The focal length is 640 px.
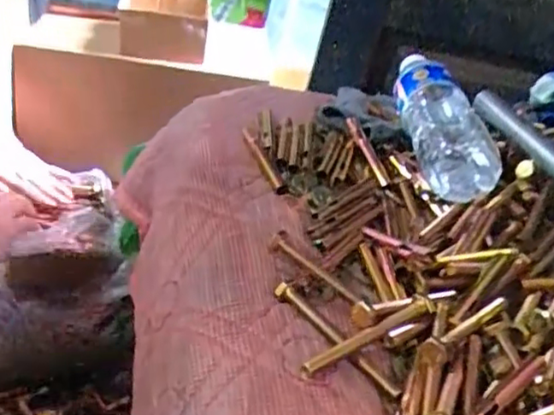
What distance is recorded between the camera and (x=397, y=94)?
0.66 metres

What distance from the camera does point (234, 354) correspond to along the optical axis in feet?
1.29

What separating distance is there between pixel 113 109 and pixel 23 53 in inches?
6.52

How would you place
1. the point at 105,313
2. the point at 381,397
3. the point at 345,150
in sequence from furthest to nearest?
1. the point at 105,313
2. the point at 345,150
3. the point at 381,397

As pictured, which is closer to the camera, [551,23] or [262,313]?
[262,313]

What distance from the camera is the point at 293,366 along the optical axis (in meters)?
0.39

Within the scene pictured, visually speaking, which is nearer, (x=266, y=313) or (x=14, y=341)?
(x=266, y=313)

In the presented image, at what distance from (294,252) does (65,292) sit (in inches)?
17.02

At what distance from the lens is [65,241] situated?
80.3 cm

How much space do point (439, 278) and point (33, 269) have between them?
1.678ft

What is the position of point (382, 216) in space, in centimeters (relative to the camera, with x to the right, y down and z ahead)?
(8.6, 0.7, 52.7)

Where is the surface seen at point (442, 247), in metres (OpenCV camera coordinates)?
(0.132, 0.032, 0.516)

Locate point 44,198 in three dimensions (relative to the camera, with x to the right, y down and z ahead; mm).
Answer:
(-307, -12, 838)

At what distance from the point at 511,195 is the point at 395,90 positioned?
0.17 m

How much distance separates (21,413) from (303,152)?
0.49m

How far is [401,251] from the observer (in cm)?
47.4

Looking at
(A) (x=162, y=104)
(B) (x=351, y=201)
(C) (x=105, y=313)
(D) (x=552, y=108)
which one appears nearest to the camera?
(B) (x=351, y=201)

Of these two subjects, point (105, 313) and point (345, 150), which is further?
point (105, 313)

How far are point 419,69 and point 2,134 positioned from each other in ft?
2.11

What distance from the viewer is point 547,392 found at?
0.40 meters

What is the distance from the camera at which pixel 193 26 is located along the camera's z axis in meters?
0.91

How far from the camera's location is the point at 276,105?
0.69 metres

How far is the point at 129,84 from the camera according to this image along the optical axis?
0.99 meters
